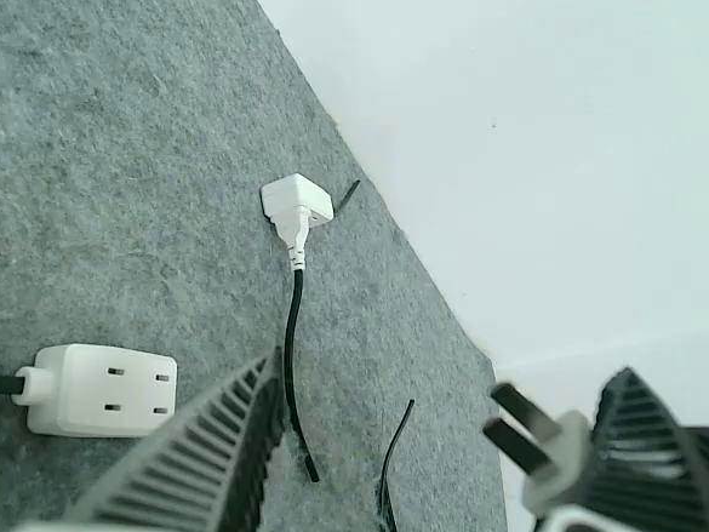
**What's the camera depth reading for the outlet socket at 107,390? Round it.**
Roughly 18cm from the viewpoint.

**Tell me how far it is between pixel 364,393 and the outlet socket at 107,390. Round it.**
I'd say 23cm.

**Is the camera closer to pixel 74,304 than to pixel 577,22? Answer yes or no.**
yes

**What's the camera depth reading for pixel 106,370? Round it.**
About 18cm from the camera.

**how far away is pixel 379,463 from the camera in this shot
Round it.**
I'd estimate 37cm.

